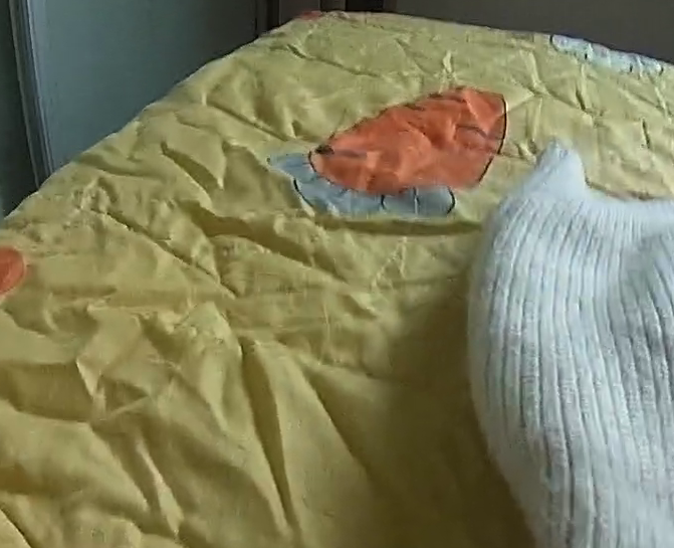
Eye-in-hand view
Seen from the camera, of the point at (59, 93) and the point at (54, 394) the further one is the point at (59, 93).
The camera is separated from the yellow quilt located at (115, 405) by 23 cm.
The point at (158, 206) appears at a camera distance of 34 cm.
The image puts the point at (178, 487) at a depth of 20 cm.
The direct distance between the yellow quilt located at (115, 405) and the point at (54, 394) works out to 2 cm.
